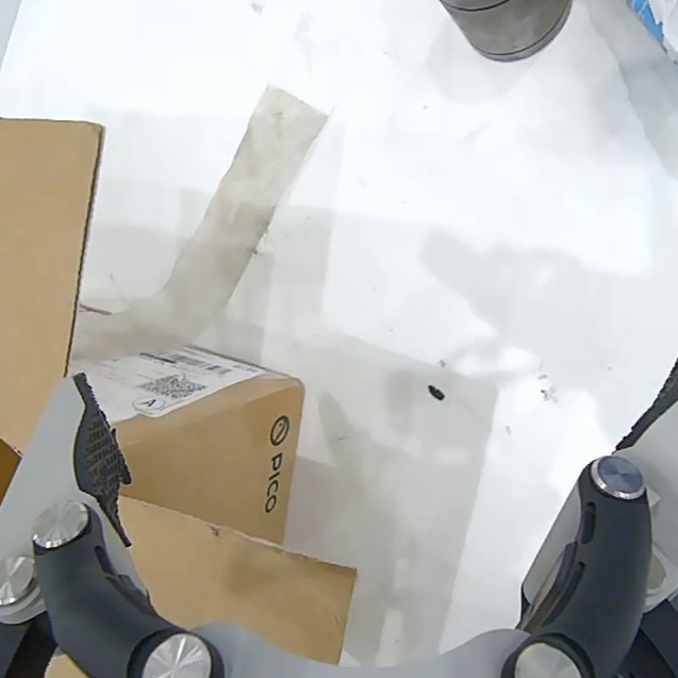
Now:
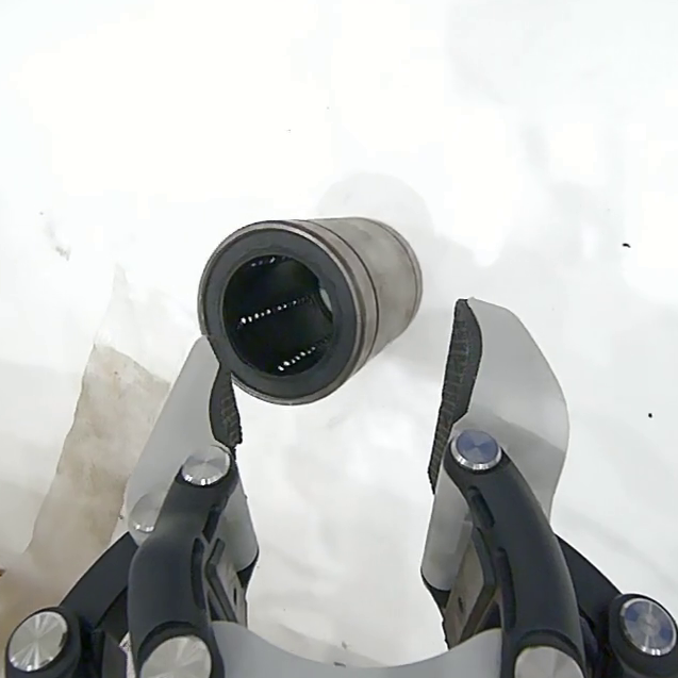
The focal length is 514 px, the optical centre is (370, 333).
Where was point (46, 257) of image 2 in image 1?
[240, 14]
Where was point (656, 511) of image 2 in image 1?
out of view
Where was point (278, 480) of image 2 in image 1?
[410, 197]
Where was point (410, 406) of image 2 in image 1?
[543, 113]
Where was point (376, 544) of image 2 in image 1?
[491, 253]
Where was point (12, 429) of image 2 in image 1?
[173, 178]
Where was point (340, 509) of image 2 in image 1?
[463, 220]
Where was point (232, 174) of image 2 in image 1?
out of view
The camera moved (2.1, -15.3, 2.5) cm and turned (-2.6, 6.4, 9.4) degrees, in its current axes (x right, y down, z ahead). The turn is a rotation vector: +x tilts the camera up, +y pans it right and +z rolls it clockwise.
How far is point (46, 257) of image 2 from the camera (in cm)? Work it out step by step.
Same point in image 1: (240, 14)
Lens distortion: too large to triangulate
Depth by eye ≈ 26.3 cm
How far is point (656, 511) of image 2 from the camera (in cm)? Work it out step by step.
Same point in image 1: out of view, so can't triangulate
Depth by eye ≈ 18.1 cm
